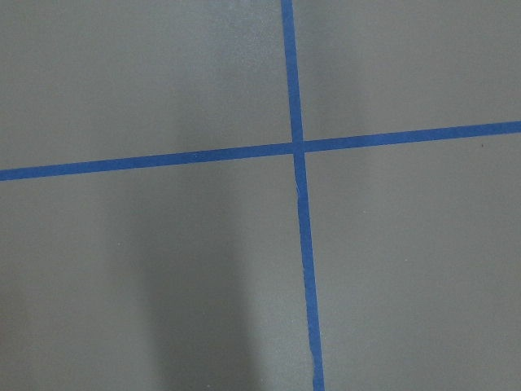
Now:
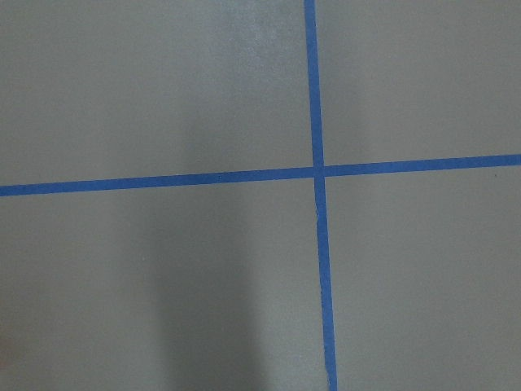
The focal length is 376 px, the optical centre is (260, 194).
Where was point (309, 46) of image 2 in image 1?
[285, 17]
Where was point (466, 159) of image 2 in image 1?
[451, 129]
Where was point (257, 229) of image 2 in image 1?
[237, 208]
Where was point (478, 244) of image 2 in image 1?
[465, 218]
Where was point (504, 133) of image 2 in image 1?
[490, 101]
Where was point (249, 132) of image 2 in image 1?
[225, 109]
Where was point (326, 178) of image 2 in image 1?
[306, 154]
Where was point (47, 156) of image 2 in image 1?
[21, 141]
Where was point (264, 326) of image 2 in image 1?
[246, 307]
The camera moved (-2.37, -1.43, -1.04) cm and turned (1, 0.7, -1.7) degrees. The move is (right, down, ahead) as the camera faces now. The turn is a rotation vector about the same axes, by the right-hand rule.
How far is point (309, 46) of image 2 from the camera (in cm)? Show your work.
Match in image 1: (285, 17)
Lens distortion: small
Without the rotation = (285, 17) rotated by (-1, -0.7, 1.7) degrees = (285, 26)
Parallax in x = 285 - 309 = -24 px
Pixels from centre = 285 - 260 = 25 px
Depth = (focal length * move right - pixels from centre * move ahead) / parallax = (376 * (-2.37) - 25 * (-1.04)) / (-24) = (-891.12 - (-26)) / (-24) = -865.12 / (-24) = 36.0 cm
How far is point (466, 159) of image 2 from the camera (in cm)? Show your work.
Match in image 1: (451, 129)
Lens distortion: small
Without the rotation = (451, 129) rotated by (-1, -0.7, 1.7) degrees = (446, 142)
Parallax in x = 446 - 466 = -20 px
Pixels from centre = 446 - 260 = 186 px
Depth = (focal length * move right - pixels from centre * move ahead) / parallax = (376 * (-2.37) - 186 * (-1.04)) / (-20) = (-891.12 - (-193.44)) / (-20) = -697.68 / (-20) = 34.9 cm
